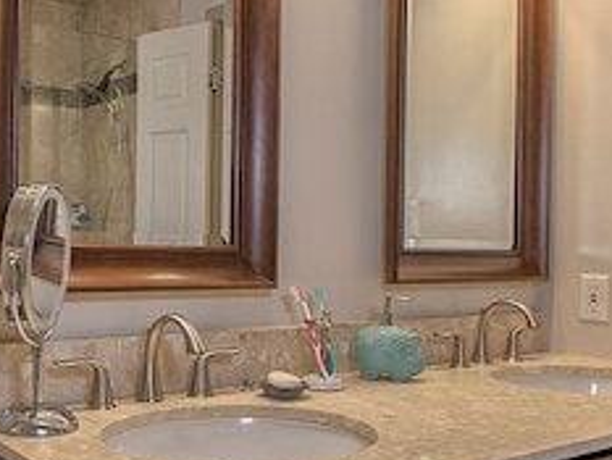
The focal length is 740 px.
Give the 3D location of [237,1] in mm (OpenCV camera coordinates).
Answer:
(-134, -416, 1378)

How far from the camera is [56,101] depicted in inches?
44.2

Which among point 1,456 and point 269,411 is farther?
point 269,411

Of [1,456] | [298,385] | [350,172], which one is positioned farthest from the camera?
[350,172]

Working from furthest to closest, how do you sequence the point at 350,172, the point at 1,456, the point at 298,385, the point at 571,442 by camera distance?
the point at 350,172 → the point at 298,385 → the point at 571,442 → the point at 1,456

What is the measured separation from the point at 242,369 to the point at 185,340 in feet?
0.47

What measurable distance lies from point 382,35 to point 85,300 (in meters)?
0.89

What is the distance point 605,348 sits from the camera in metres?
1.95

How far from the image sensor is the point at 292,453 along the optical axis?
118 cm

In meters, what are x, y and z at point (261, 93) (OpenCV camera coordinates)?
(-0.09, -0.25, 1.39)

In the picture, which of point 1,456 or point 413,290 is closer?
point 1,456

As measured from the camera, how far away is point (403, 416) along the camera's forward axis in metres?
1.20

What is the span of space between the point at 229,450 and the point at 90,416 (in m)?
0.24

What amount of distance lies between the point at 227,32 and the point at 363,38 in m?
0.37

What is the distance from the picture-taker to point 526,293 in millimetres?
2012

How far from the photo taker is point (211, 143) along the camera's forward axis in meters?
1.34

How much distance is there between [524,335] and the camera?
194cm

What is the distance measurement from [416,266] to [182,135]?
644 millimetres

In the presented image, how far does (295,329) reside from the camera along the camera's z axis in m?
1.43

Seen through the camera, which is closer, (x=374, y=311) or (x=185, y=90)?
(x=185, y=90)

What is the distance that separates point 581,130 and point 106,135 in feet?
4.15

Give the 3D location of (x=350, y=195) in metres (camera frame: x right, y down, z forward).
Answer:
(0.08, -0.07, 1.59)

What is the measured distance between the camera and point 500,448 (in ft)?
3.35
